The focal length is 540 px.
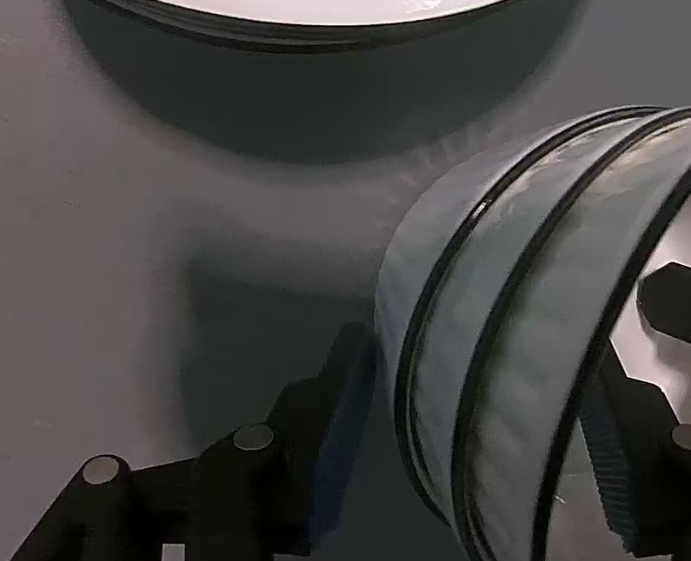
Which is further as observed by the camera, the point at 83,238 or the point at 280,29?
the point at 83,238

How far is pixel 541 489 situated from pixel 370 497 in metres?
0.106

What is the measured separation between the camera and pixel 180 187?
0.126 m

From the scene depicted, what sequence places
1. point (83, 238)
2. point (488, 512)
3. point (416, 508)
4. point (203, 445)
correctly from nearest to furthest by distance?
point (488, 512), point (83, 238), point (203, 445), point (416, 508)

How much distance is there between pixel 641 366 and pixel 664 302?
0.031 meters

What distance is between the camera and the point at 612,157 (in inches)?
2.88

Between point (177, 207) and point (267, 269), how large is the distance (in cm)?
2.8

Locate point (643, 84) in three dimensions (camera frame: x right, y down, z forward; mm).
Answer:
(96, -63, 146)

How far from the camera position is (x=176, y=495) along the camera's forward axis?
7.4 centimetres

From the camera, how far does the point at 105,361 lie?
0.439 feet

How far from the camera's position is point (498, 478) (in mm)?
75

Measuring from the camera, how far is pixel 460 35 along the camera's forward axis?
0.130 m

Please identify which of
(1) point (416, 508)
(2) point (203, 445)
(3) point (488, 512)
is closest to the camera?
(3) point (488, 512)

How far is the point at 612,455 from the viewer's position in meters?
0.072

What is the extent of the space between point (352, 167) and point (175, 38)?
0.183 feet

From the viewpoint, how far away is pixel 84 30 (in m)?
0.110

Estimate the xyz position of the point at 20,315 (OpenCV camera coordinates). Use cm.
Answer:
(-8.9, 1.3, 12.5)

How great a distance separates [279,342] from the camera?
0.143m

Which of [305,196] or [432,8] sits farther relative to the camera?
[305,196]

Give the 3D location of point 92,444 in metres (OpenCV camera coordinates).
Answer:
(-0.075, 0.049, 0.139)

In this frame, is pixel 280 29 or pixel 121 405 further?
pixel 121 405

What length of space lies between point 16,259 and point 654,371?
177 millimetres
